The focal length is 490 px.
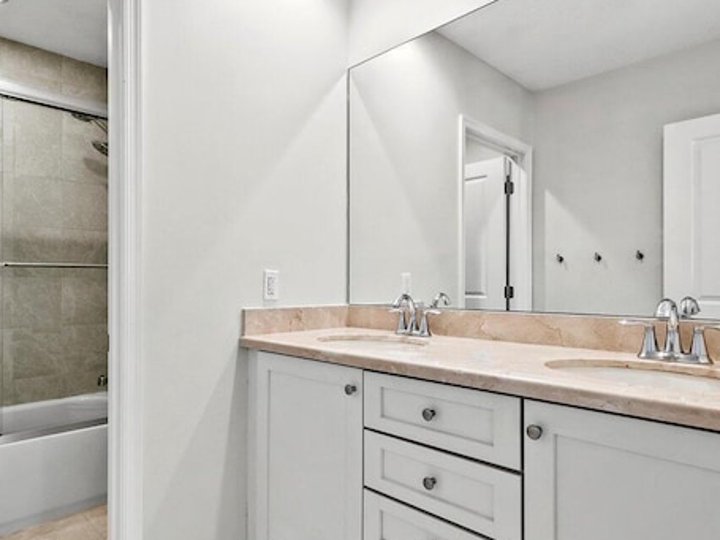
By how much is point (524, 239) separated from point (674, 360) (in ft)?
1.87

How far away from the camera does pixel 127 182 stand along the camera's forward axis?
1.40 meters

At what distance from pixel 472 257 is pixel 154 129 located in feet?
3.77

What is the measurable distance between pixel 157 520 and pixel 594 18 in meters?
2.02

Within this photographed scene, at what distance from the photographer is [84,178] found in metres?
2.82

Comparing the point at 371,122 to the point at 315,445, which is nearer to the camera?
the point at 315,445

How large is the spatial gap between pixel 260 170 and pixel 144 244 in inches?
20.6

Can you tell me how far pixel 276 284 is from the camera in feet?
5.91

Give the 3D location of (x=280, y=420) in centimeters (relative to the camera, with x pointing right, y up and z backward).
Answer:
(-26, -49, -156)

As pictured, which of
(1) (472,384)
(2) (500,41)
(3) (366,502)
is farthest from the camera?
(2) (500,41)

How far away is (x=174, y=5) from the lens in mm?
1550

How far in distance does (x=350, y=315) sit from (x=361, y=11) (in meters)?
1.29

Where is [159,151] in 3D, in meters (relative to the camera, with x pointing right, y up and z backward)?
(-0.62, 0.37, -1.49)

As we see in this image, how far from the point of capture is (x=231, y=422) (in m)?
1.65

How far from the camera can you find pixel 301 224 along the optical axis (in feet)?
6.32

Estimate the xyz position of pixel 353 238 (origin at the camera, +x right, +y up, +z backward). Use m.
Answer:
(-0.03, 0.13, -2.09)

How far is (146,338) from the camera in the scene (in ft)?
4.70

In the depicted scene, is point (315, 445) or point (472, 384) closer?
point (472, 384)

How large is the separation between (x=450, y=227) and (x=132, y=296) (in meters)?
1.14

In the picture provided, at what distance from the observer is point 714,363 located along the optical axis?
1.25m

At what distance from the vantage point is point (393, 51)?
2.03m

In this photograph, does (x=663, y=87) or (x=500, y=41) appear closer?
(x=663, y=87)

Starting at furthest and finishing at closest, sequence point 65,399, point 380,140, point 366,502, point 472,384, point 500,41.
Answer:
point 65,399 → point 380,140 → point 500,41 → point 366,502 → point 472,384
